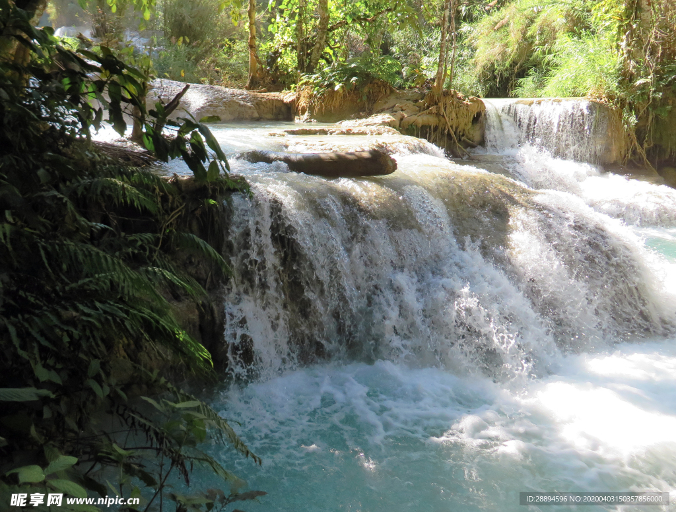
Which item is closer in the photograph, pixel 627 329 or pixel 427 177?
pixel 627 329

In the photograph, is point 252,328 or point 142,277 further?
point 252,328

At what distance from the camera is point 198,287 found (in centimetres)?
296

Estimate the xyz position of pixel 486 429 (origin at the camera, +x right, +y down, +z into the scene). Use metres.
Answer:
(1.07, 1.25, 3.36)

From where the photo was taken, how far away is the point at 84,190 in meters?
2.77

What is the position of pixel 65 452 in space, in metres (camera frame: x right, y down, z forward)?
(-1.11, 0.80, 1.90)

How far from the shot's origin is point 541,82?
12828mm

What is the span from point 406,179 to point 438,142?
13.8 ft

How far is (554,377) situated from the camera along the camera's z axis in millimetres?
4137

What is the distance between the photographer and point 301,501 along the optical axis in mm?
2652

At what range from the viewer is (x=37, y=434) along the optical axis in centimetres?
172

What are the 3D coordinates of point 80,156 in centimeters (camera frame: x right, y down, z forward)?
(-165, -64, 299)

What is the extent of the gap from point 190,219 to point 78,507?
9.08ft

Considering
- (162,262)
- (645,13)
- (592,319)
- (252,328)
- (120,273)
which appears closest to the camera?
(120,273)

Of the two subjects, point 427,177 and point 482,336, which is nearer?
point 482,336

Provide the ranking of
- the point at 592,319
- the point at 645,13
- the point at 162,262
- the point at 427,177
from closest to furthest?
the point at 162,262 → the point at 592,319 → the point at 427,177 → the point at 645,13

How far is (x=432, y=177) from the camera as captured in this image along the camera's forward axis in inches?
232

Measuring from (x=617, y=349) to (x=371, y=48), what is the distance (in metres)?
9.24

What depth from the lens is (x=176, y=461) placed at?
70.4 inches

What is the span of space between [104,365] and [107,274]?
0.53 metres

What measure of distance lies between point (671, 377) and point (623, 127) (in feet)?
24.2

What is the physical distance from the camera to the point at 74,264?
2057mm

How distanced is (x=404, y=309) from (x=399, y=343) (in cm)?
34
